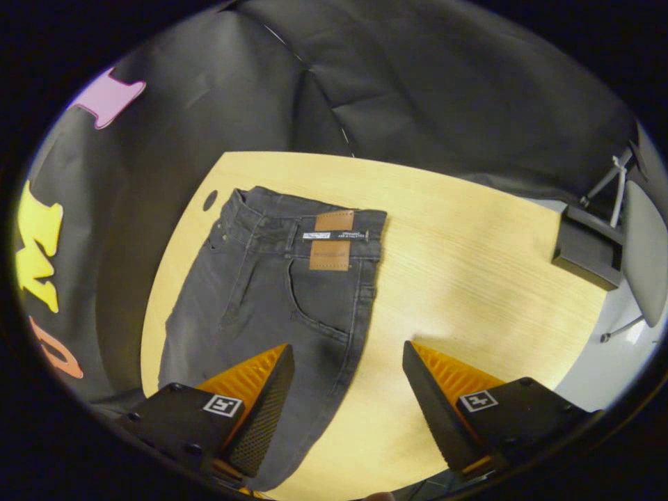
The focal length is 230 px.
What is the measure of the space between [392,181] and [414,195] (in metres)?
0.03

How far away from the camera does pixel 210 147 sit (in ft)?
1.60

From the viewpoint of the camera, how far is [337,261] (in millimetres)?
206

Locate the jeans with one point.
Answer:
(274, 293)

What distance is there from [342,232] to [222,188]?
13.62 inches

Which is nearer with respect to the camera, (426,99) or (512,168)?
(426,99)

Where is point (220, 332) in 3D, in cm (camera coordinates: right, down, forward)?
(-15.4, 12.3, 25.4)

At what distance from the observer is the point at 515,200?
151 mm

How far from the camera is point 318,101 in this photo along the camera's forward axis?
62.2cm

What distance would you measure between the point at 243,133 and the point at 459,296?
0.68 m

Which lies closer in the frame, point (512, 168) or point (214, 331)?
point (214, 331)

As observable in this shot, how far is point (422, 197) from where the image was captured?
0.651 ft

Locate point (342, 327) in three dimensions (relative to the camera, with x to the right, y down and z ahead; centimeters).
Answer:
(0.6, 7.5, 18.2)

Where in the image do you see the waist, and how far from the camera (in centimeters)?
(305, 223), 24.0 centimeters

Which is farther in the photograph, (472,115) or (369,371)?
(472,115)

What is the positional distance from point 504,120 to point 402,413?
91.2cm

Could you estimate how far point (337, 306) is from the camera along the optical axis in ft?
0.63

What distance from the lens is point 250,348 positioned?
0.22m

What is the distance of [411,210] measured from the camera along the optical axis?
20.0 centimetres
